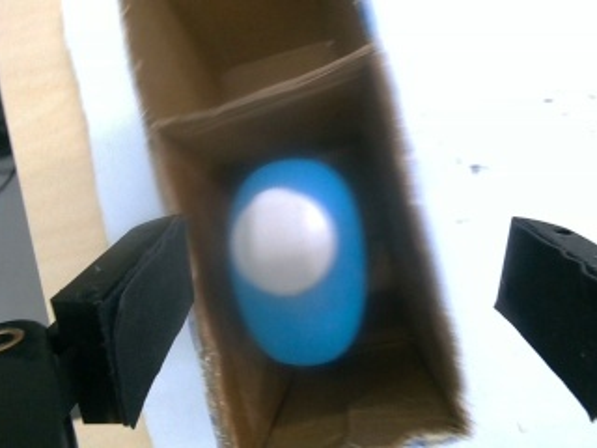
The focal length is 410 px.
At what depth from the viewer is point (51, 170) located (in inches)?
13.86

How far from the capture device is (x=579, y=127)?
0.298m

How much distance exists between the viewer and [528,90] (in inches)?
11.94

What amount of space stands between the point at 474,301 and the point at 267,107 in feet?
0.737

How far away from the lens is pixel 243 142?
0.652 feet

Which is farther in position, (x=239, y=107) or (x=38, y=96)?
(x=38, y=96)

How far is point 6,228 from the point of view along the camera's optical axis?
39.74 inches

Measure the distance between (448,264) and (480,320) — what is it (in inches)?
1.86

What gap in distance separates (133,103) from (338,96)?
0.736ft

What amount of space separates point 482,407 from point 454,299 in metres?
0.082

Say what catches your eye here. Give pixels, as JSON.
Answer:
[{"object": "blue bottle", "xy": [301, 260]}]

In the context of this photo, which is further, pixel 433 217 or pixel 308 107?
pixel 433 217

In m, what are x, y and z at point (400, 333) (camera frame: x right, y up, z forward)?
(0.074, -0.079, 0.291)

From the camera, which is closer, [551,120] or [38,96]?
[551,120]

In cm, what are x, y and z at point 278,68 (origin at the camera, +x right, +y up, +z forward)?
(-1.5, 12.4, 32.0)

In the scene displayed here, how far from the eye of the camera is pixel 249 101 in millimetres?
153

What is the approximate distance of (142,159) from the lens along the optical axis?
333 mm

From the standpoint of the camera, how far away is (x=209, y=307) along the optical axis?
16.2 cm
